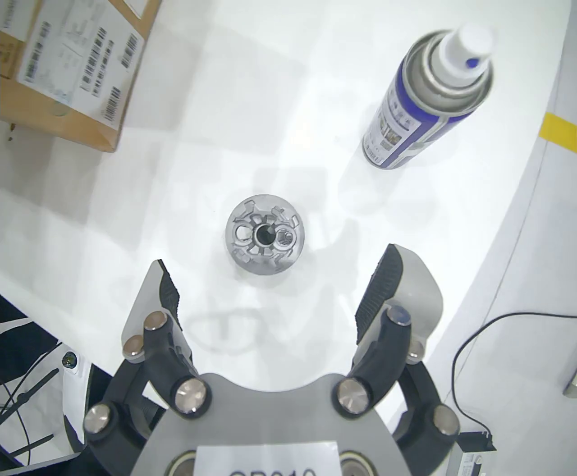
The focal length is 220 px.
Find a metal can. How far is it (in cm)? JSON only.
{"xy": [419, 108], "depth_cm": 10.1}
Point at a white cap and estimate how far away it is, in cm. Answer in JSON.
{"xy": [461, 55], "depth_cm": 7.7}
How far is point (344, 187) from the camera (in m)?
0.199
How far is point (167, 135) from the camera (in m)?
0.223
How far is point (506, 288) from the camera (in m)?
0.686
